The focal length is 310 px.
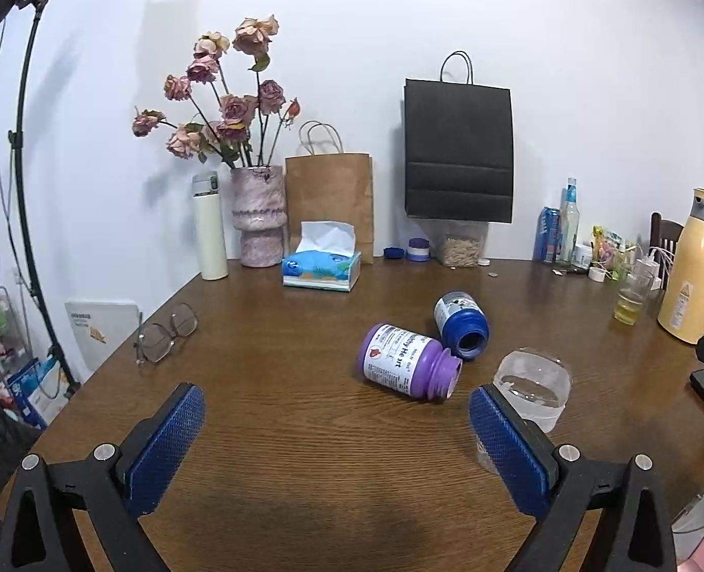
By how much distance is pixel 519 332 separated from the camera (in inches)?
17.40

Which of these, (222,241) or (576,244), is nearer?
(222,241)

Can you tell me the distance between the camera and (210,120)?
673 mm

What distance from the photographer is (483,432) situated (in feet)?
0.310

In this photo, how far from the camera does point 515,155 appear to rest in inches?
28.98

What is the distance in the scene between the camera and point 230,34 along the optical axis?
59.8cm

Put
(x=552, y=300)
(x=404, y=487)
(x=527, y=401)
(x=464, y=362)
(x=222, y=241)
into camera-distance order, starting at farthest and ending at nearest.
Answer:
(x=222, y=241) > (x=552, y=300) > (x=464, y=362) > (x=404, y=487) > (x=527, y=401)

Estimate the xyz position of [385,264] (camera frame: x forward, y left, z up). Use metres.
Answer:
(0.764, -0.081, 0.054)

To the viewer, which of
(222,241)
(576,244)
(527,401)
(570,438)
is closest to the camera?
(527,401)

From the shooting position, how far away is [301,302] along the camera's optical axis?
0.544 m

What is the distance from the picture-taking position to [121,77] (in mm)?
596

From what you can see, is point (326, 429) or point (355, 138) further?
point (355, 138)

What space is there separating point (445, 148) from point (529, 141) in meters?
0.332

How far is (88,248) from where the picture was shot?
0.788 metres

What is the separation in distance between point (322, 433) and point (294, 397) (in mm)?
60

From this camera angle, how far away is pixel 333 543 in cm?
16.2

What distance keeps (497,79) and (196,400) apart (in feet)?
3.089

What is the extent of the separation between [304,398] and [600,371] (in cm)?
40.3

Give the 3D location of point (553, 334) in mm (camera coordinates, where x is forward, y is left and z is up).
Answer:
(432, -329, -77)

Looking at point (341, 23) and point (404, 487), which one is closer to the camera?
point (404, 487)

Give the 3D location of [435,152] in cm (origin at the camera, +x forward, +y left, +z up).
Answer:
(62.8, -18.4, 29.2)

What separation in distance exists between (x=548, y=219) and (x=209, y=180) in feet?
2.870

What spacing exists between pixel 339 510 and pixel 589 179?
1.080m
